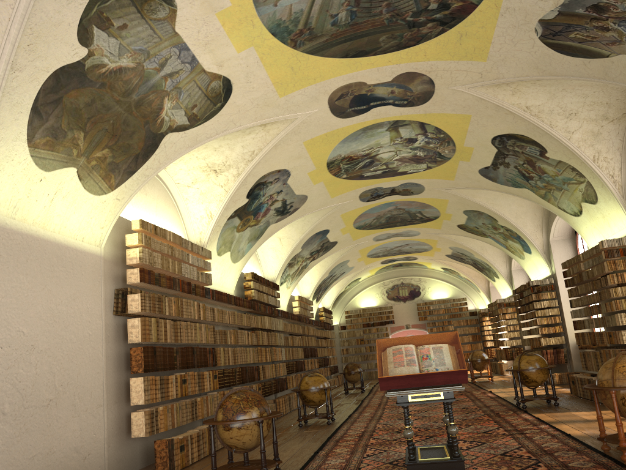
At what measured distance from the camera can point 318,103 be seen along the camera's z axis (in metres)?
12.2

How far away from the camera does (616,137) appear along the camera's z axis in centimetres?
1264

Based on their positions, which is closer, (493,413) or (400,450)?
(400,450)

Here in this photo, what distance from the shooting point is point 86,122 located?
27.8 ft

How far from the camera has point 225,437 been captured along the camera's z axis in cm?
835

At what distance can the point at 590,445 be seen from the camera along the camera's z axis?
341 inches

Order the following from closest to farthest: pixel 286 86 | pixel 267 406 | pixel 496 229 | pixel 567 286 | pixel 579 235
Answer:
1. pixel 267 406
2. pixel 286 86
3. pixel 567 286
4. pixel 579 235
5. pixel 496 229

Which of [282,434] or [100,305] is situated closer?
[100,305]

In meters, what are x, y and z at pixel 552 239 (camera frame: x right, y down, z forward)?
(9.06, -0.24, 20.46)

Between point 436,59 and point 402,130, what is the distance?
12.0 ft

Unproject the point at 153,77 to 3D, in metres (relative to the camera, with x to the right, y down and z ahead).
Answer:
(-2.61, -2.74, 8.84)

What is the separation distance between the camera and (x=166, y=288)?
1146 cm

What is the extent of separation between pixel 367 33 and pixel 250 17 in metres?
2.35

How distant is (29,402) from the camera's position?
7.69 m

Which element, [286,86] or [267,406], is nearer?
[267,406]

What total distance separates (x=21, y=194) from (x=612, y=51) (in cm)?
975

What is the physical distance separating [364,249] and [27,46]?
77.9ft

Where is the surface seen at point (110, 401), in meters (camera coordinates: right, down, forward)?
(-3.71, 2.84, 9.91)

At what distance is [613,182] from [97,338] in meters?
12.0

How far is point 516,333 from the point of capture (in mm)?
27516

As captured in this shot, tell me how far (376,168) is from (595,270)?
6988 mm

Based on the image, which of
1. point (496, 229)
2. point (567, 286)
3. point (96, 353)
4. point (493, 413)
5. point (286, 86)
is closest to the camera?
point (96, 353)

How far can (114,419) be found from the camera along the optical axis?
9970 mm
